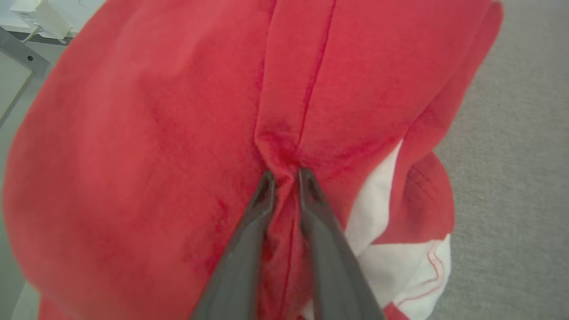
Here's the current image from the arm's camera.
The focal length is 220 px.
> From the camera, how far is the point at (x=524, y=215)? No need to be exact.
approx. 11 cm
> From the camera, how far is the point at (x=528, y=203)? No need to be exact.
approx. 12 cm
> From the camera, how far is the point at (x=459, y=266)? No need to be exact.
approx. 11 cm
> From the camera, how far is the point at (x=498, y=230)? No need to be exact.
approx. 11 cm
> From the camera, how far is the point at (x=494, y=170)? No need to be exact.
approx. 12 cm
